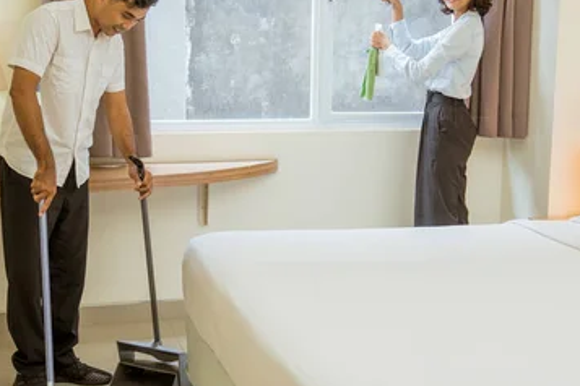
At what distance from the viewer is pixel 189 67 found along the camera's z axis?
4.28m

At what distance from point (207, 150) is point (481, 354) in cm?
236

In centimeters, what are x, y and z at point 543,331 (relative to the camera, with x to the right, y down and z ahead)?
(61, 34, 226)

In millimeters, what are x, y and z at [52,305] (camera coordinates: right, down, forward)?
(-871, 415, 3483)

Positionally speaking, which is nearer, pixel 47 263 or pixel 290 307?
pixel 290 307

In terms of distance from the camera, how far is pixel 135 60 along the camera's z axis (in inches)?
155

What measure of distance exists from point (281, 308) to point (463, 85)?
204cm

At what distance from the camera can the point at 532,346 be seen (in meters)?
2.15

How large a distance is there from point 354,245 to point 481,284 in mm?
577

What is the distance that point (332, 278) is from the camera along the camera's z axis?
108 inches

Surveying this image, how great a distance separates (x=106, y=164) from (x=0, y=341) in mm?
870

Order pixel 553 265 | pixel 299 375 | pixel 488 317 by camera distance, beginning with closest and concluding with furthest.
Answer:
pixel 299 375
pixel 488 317
pixel 553 265

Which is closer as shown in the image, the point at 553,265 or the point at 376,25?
the point at 553,265

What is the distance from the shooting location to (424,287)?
2655 millimetres

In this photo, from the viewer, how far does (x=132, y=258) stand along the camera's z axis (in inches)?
165

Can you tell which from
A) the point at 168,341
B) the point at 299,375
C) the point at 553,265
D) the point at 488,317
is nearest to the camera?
the point at 299,375

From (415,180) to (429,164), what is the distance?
1.01ft

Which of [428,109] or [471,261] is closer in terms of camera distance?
[471,261]

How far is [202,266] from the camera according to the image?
291 centimetres

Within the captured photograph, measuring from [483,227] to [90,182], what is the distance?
1520mm

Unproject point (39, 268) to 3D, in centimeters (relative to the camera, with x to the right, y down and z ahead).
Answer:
(-88, 27, 334)

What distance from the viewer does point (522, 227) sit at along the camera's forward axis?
3529 mm

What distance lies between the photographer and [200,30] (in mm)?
4260
